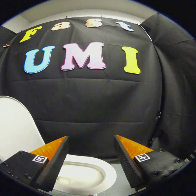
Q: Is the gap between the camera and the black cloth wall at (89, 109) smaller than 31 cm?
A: no
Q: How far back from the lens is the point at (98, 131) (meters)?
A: approximately 0.692 m
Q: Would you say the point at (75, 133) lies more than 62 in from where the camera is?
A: no
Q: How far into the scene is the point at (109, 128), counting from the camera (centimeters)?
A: approximately 70.2 cm
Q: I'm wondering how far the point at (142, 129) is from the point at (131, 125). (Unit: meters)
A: approximately 0.150 m
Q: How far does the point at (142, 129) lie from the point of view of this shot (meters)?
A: approximately 0.742 m
